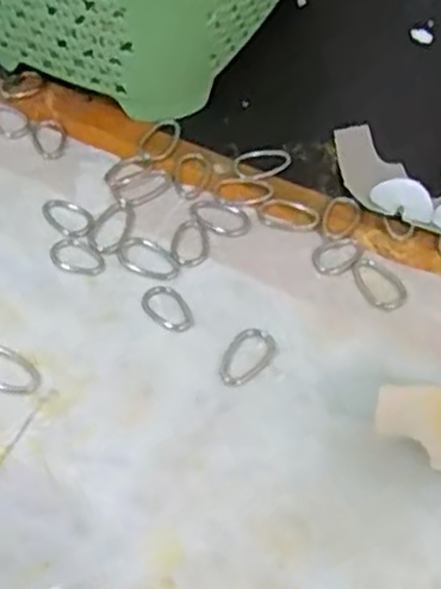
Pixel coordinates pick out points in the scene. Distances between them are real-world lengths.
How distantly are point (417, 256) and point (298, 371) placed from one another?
9.9 cm

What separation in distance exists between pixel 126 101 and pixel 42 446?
0.215 m

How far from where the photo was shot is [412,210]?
1.458ft

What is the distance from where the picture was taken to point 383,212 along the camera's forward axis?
44.4 centimetres

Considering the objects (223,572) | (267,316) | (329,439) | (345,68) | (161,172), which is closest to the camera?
(223,572)

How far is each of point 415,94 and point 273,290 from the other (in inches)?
7.07

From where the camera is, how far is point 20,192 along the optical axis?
448 mm

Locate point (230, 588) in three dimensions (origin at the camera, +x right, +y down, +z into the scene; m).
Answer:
(0.004, 0.124, 0.328)

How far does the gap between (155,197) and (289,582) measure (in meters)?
0.223

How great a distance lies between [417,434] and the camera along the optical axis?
13.71 inches

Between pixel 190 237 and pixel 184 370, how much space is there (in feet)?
0.270

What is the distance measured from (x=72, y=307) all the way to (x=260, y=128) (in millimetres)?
164

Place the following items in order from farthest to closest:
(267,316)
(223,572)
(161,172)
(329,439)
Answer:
(161,172), (267,316), (329,439), (223,572)

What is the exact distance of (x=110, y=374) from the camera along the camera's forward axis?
0.386 meters

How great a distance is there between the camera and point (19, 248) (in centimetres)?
42.4

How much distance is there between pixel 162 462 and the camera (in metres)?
0.362

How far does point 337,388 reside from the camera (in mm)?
380

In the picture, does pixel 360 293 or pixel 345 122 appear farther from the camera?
pixel 345 122

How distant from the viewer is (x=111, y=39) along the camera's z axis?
0.437 m

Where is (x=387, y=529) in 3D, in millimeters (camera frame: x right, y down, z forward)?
(73, 102, 338)

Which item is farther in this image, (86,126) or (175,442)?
(86,126)

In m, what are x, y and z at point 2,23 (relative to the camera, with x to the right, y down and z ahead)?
(-0.122, -0.152, 0.469)
